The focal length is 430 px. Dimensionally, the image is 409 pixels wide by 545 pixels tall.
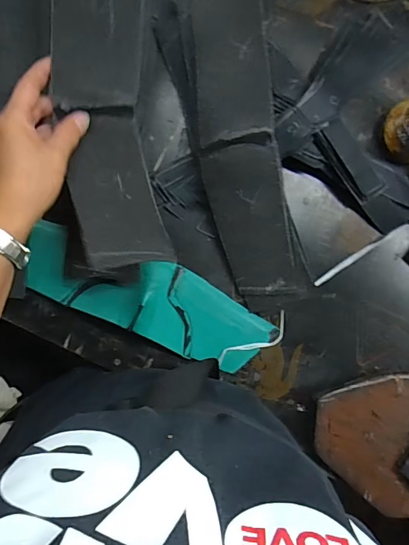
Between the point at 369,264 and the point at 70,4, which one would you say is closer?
the point at 70,4

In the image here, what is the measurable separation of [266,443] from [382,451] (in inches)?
10.82

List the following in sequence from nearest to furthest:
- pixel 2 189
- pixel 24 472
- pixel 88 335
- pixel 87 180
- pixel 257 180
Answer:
pixel 24 472 → pixel 2 189 → pixel 87 180 → pixel 257 180 → pixel 88 335

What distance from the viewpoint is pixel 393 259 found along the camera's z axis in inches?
19.57

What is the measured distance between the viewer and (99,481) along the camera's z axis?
0.620 ft

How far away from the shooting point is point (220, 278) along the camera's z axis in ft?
1.61

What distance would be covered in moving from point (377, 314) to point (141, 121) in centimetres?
34.7

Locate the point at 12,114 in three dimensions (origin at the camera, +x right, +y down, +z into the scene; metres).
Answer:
(-0.155, -0.128, 0.345)

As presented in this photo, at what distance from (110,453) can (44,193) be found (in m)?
0.23

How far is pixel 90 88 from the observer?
0.39m

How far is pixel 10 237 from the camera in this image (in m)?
0.34

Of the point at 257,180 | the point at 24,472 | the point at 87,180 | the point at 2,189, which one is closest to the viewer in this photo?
the point at 24,472

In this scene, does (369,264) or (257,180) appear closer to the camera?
(257,180)

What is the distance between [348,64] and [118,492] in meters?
0.45

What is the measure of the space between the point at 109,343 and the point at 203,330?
0.367ft

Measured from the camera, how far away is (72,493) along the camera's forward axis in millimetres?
180

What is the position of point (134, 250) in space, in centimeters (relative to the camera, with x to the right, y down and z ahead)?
(-5.7, -1.8, 34.6)

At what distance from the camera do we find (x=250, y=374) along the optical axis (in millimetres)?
501

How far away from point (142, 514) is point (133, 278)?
0.27 meters

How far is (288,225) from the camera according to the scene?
0.47 m

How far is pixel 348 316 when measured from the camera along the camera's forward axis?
503mm

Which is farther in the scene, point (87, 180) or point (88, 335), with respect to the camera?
point (88, 335)

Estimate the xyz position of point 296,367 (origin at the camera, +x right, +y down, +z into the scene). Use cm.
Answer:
(10.9, 11.3, 50.3)
